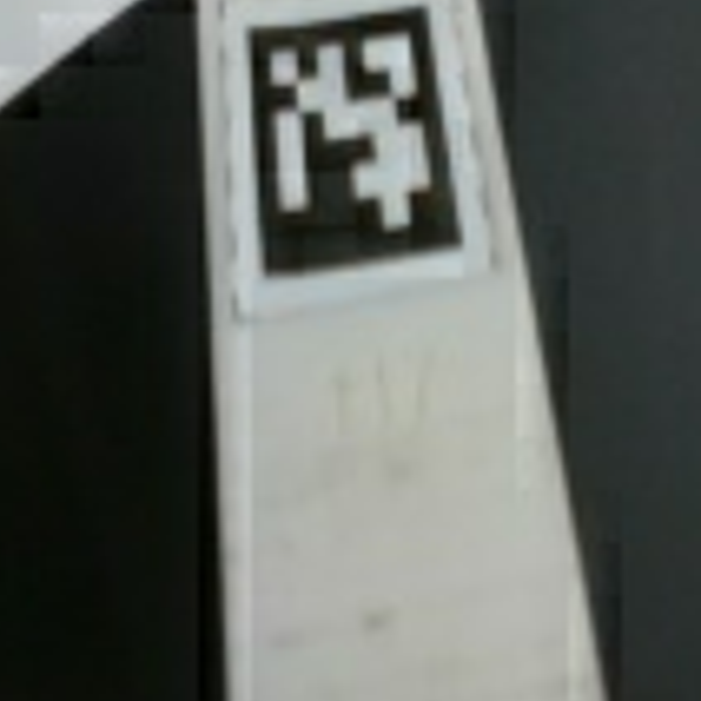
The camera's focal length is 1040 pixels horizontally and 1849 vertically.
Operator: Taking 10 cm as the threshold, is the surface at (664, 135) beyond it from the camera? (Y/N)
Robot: Y
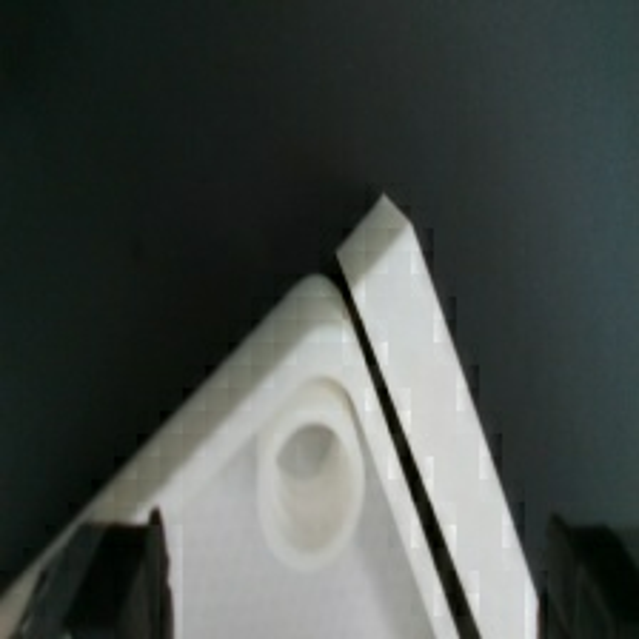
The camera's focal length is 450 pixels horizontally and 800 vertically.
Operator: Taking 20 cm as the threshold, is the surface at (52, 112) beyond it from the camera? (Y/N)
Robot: N
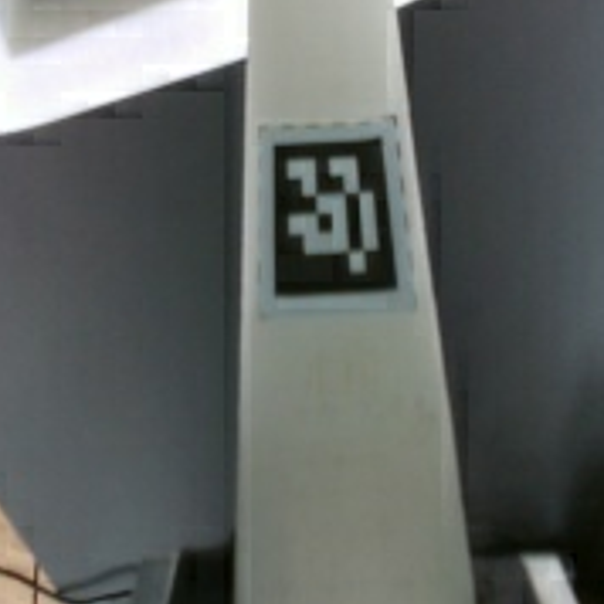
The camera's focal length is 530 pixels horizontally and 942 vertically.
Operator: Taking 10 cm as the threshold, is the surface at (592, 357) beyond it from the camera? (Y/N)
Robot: Y
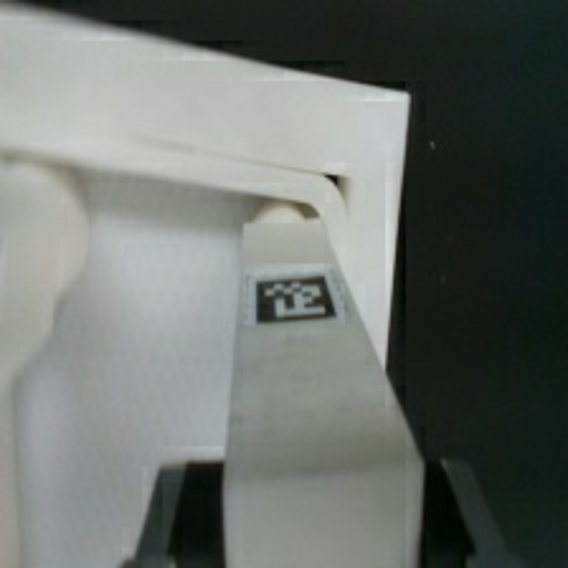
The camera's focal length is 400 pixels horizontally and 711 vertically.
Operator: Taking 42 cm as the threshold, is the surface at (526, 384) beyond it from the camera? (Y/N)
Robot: N
